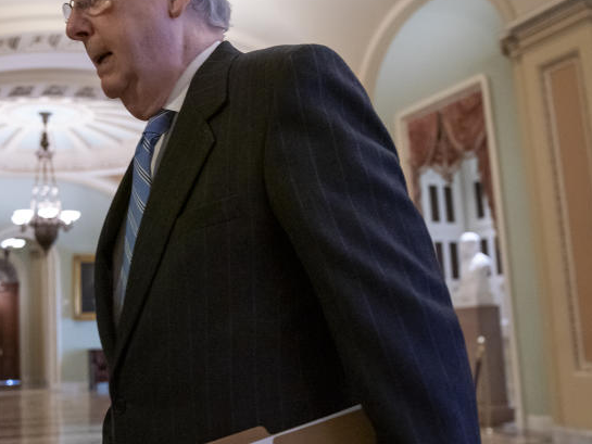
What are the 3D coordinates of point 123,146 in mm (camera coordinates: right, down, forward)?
(-3767, -1658, 17027)

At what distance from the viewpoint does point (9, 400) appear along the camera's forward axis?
14.3 m

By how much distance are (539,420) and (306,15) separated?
16.0 ft

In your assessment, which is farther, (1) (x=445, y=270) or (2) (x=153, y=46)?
(1) (x=445, y=270)

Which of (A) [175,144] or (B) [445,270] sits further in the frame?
(B) [445,270]

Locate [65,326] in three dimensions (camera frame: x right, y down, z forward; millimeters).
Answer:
(-5282, 2397, 17887)

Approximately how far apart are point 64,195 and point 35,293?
119 inches

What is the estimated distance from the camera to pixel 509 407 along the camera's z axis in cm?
825

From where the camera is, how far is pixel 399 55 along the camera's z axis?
9.47 meters

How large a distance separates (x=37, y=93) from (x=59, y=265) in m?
7.54

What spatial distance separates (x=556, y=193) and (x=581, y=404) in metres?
1.71

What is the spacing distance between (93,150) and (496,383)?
38.1 feet

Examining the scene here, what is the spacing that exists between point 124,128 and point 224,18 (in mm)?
14980

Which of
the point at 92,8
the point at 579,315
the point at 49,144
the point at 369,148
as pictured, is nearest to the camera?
the point at 369,148

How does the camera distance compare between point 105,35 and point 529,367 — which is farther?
point 529,367

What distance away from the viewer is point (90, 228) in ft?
60.7

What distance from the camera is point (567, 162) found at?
679 cm

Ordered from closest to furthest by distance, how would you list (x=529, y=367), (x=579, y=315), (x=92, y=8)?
(x=92, y=8), (x=579, y=315), (x=529, y=367)

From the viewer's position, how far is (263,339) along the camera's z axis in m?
0.89

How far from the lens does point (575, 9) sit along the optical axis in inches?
260

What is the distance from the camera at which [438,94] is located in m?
9.13

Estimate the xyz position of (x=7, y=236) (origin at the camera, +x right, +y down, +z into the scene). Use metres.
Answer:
(-6.57, 0.33, 17.58)

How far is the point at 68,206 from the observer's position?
18050mm
